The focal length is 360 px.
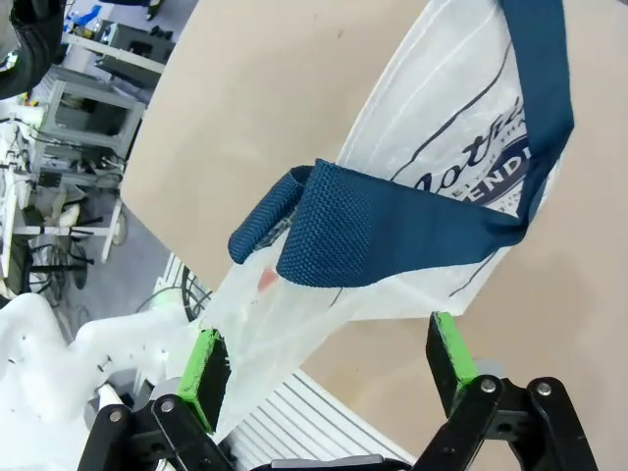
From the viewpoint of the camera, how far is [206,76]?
54.4 cm

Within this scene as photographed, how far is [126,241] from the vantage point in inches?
88.19

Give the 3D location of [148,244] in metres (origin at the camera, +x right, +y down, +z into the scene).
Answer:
(-1.054, 0.015, 2.087)

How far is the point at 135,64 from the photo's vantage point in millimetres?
1869

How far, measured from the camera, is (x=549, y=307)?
296mm

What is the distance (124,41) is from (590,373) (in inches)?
102.81

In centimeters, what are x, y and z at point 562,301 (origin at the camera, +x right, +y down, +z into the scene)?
(24.6, 5.9, 28.9)

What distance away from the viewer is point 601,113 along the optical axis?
0.852 feet

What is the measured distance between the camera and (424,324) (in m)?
0.364

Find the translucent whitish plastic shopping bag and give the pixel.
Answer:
[455, 108]

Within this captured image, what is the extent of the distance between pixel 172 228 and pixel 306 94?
32.2 centimetres

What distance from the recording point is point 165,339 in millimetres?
685

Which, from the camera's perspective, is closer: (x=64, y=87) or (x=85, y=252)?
(x=64, y=87)

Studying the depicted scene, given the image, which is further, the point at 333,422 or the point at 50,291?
the point at 50,291

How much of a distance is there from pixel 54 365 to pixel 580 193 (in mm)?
775

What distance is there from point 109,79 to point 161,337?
9.145ft

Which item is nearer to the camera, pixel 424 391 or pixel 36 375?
pixel 424 391

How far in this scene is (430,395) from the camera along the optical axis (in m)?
0.359
